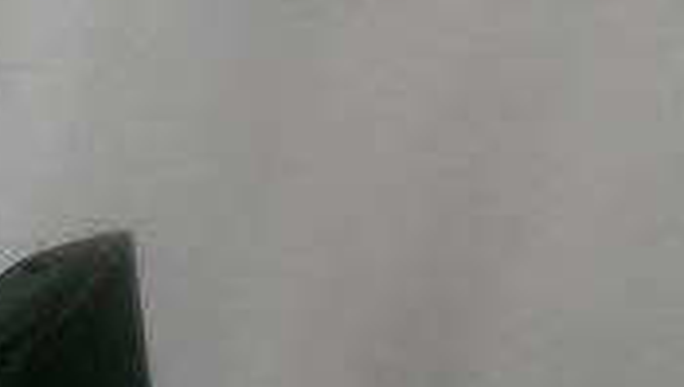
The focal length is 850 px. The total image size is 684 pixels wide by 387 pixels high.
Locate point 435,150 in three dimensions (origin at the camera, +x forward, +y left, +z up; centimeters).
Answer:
(25.8, -2.9, 1.3)

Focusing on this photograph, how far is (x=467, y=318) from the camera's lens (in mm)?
258

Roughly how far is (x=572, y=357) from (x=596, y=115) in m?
0.074

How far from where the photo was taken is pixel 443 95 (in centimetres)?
25.7

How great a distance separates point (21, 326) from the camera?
75 millimetres

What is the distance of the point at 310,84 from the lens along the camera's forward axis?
26.2 centimetres

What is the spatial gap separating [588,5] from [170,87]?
0.425 feet

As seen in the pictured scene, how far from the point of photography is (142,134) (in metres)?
0.269

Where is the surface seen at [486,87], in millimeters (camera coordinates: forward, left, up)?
(256, -44, 32)

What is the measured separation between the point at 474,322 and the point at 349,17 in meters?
0.100

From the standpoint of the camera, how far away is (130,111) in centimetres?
26.9

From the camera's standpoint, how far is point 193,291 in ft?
0.880

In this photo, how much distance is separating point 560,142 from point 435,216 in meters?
0.044

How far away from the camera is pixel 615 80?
25.1 cm

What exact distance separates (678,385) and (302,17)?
161 millimetres

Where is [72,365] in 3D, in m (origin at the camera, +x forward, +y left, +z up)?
(0.080, 0.025, -0.016)

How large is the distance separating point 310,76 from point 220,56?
28 mm

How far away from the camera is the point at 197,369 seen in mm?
269
